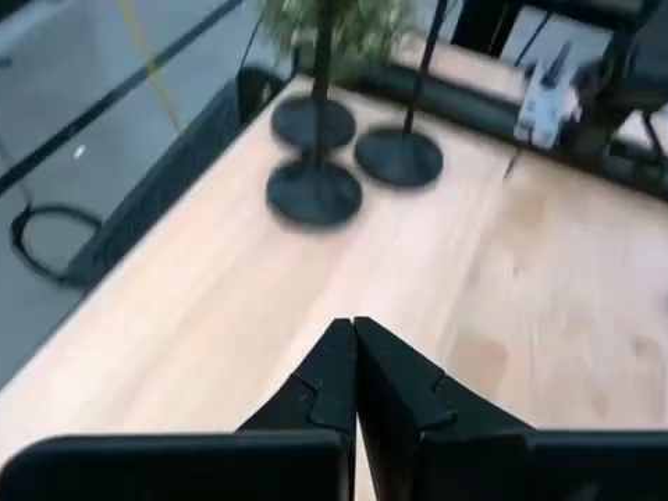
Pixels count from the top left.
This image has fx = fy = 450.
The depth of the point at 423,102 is 613 millimetres.
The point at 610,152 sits 588 millimetres from the camera.
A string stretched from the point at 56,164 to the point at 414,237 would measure 1751 millimetres.
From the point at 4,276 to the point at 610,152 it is 1580 millimetres.
